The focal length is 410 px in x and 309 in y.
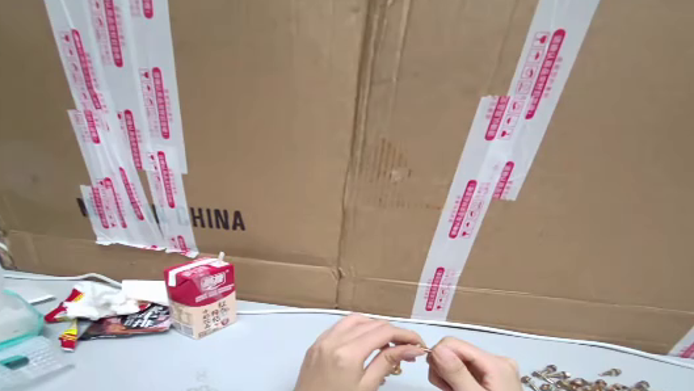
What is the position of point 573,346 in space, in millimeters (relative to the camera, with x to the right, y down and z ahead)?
(272, 234, 455)

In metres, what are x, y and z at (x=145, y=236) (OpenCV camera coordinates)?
(-0.264, 0.070, 0.530)

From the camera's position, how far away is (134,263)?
21.38 inches

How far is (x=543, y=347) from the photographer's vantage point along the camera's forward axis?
44.8cm

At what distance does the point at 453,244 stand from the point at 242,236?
0.834ft

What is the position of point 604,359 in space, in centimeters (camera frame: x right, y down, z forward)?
(29.9, 24.4, 43.4)

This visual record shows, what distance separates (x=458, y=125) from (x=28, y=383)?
0.512 meters

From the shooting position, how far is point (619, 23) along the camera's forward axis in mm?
407

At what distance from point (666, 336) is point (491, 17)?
49.2cm

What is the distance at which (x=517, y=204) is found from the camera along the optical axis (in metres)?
0.452

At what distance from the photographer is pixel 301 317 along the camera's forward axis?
47.3 centimetres

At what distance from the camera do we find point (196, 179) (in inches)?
19.45

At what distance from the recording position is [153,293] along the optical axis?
1.598 feet

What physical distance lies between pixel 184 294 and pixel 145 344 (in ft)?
0.287

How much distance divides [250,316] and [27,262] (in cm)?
37.0

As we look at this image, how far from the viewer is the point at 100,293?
16.86 inches

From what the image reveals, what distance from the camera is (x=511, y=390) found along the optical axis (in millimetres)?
232

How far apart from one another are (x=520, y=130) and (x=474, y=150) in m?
0.044
